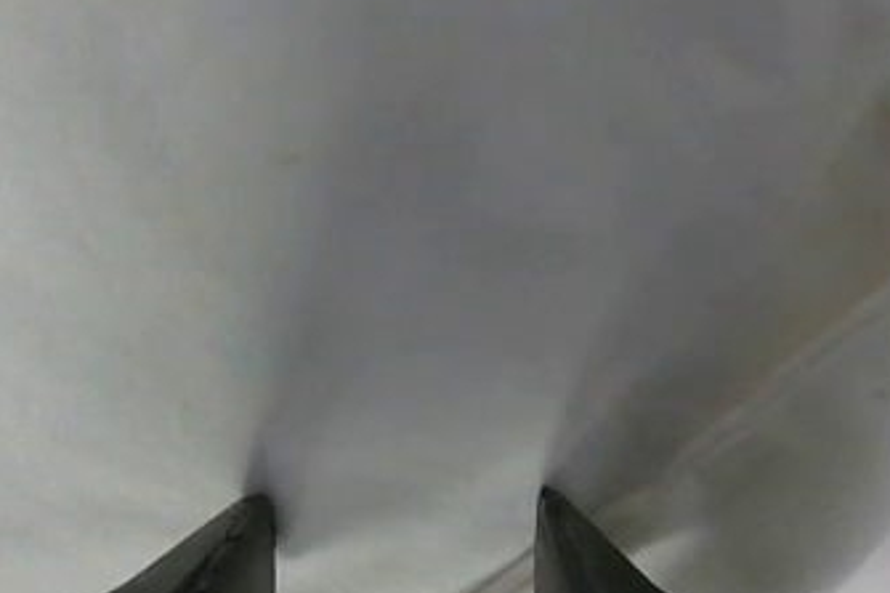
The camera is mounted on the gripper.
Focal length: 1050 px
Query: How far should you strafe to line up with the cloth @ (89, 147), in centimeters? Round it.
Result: Left 3 centimetres.
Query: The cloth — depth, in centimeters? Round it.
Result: Approx. 11 centimetres.
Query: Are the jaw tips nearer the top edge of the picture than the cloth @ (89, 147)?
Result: No.
